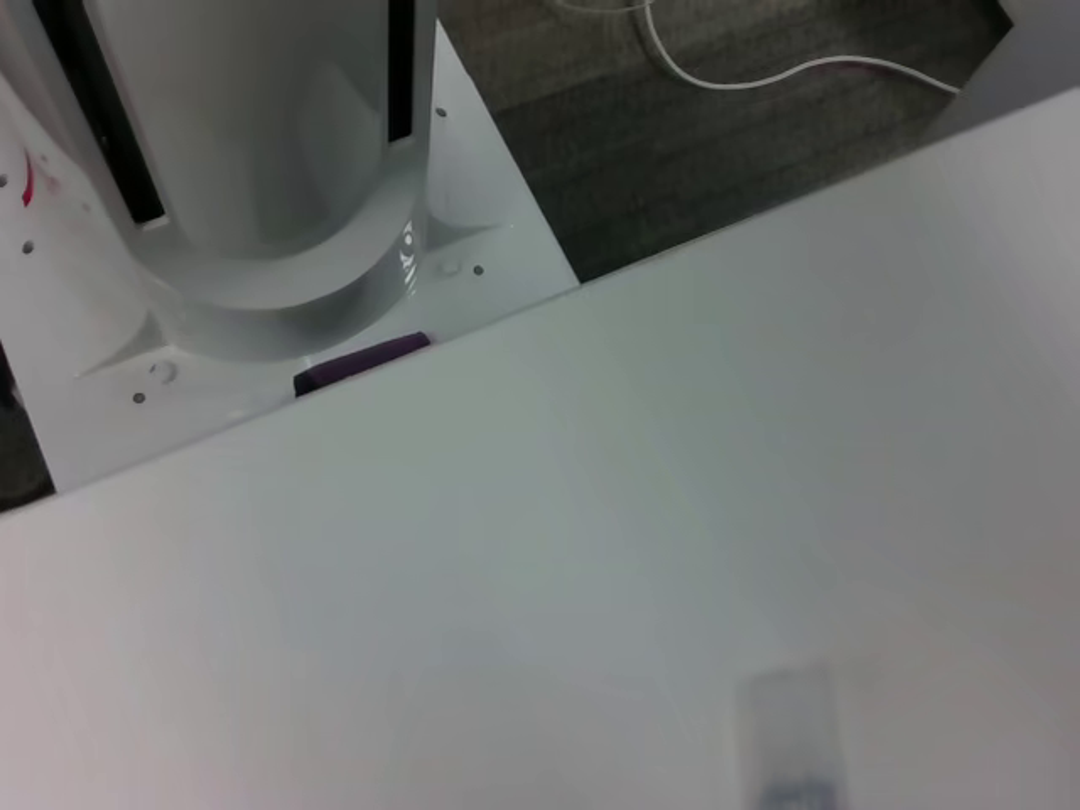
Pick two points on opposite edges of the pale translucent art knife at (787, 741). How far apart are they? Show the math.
Real span ~ 1.9 cm
Edges: (740, 746), (837, 736)
Apparent span = sqrt((837 - 740)**2 + (746 - 736)**2) = 98 px
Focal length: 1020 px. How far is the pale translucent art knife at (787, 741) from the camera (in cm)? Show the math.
Distance from the camera = focal length * real span / apparent span = 1020 * 1.9 / 98 = 19.8 cm
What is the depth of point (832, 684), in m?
0.199
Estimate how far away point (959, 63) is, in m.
1.272
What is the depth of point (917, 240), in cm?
23.5
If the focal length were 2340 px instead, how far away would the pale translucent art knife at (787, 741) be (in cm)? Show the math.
Distance from the camera = focal length * real span / apparent span = 2340 * 1.9 / 98 = 45.4 cm
